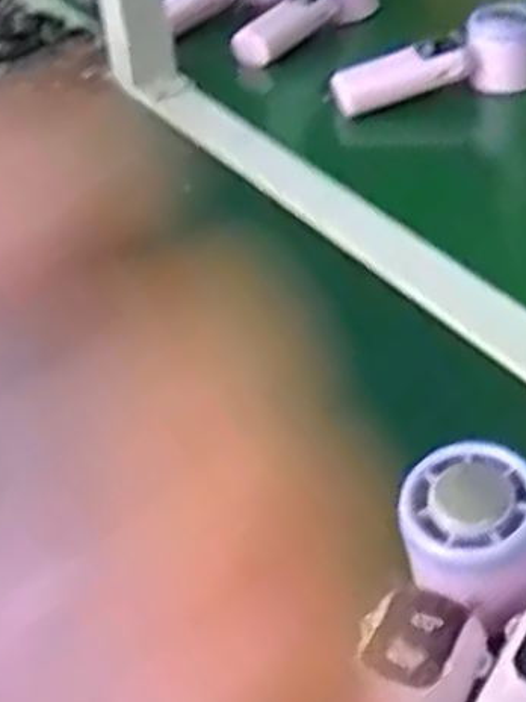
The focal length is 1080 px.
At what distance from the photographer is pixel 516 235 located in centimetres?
112.6

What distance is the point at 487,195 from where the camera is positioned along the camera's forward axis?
1139mm

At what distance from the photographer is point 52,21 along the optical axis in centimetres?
103.0

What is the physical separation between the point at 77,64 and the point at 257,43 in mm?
170

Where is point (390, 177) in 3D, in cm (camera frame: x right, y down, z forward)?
(13.6, -18.4, 112.8)

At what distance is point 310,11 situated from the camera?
93.8 cm

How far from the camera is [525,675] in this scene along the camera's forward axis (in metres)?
0.384

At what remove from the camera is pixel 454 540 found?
1.357 ft

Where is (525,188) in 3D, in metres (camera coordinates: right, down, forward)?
(0.278, -0.171, 1.113)

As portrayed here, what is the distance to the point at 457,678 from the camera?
1.300 feet

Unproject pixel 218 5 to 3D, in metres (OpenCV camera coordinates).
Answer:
(-0.044, -0.334, 1.018)

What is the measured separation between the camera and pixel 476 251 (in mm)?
1143

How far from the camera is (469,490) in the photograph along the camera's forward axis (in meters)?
0.432

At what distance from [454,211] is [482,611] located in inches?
30.55
